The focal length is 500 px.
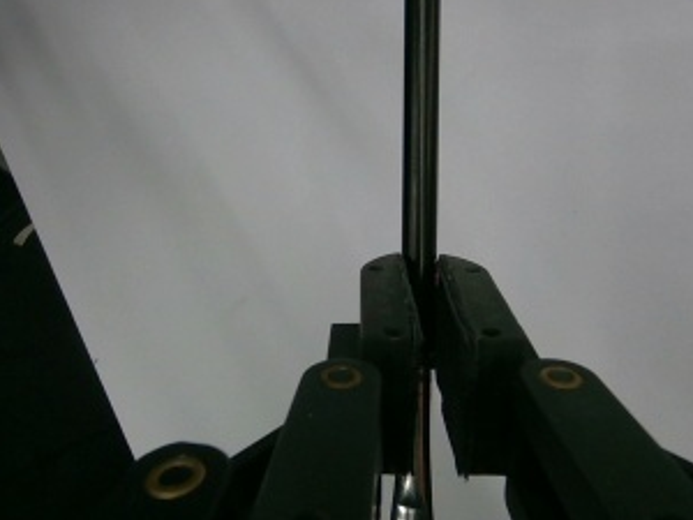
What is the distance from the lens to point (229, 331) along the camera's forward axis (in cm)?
21.4

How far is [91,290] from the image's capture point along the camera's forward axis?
234 millimetres

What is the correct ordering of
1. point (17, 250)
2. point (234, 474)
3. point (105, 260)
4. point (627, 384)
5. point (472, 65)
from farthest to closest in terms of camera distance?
point (17, 250)
point (105, 260)
point (472, 65)
point (627, 384)
point (234, 474)

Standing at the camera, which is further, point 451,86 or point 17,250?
point 17,250

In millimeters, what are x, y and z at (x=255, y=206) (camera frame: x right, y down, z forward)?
(-40, -23, 224)

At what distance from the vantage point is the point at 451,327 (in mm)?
83

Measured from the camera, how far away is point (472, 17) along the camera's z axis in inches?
8.64

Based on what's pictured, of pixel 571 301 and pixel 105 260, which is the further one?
pixel 105 260

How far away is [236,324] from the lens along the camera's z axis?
0.702 ft

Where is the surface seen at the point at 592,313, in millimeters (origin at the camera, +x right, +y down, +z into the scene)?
(92, 20, 182)

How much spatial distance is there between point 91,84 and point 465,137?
18.9 cm

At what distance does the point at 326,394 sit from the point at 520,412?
27mm

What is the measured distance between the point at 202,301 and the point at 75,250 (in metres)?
0.07

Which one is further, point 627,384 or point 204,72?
point 204,72

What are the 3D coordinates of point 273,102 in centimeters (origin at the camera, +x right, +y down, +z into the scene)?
(-3.3, -7.2, 23.4)

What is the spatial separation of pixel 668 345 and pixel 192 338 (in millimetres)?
187

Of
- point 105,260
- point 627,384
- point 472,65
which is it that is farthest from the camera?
point 105,260

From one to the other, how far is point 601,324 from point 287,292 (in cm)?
12.4

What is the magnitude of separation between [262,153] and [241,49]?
2.21 inches

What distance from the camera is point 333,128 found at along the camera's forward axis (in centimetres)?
22.4

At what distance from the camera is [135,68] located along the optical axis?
0.26m

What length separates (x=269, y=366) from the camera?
0.678ft

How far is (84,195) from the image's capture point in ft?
0.81
